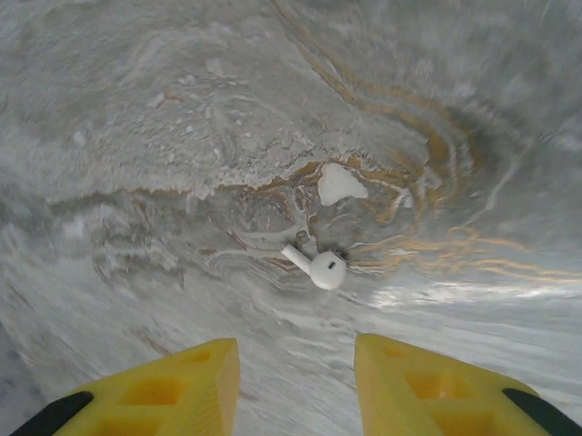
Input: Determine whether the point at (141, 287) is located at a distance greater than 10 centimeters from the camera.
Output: Yes.
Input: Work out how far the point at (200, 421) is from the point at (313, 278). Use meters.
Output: 0.10 meters.
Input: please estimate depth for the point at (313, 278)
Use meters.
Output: 0.16 meters.
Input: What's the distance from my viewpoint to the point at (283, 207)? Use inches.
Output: 7 inches.
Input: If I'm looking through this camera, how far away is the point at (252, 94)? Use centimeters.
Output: 15 centimeters.
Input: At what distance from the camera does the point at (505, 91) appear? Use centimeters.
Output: 11 centimeters.
